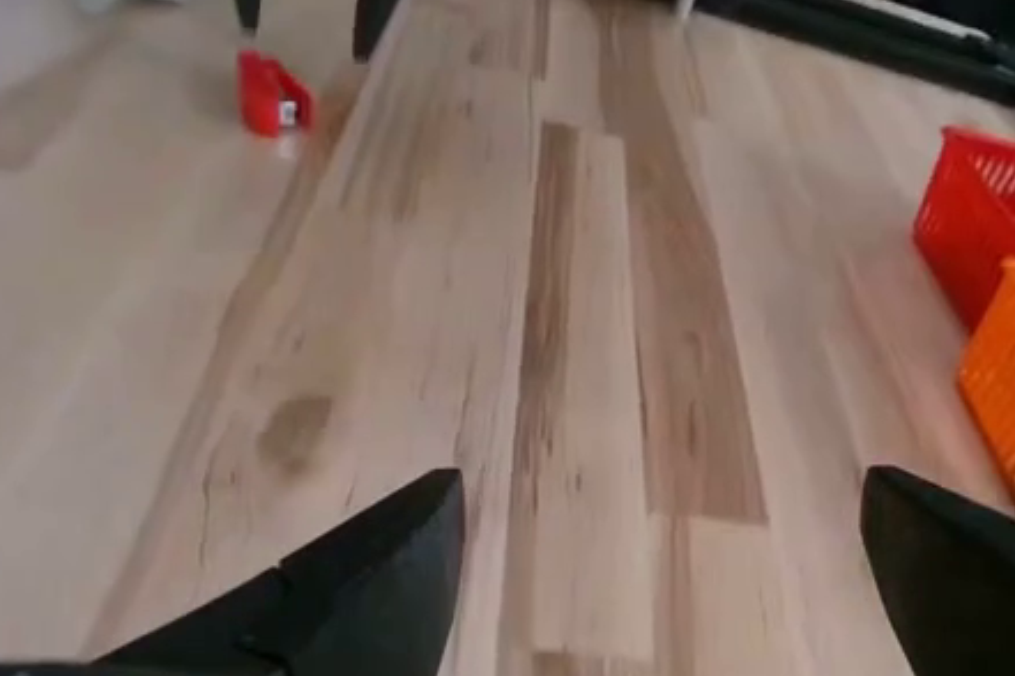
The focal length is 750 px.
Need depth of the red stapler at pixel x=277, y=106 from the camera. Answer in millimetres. Roughly 306 millimetres.
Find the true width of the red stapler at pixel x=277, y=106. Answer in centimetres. I'd say 2.6 centimetres.
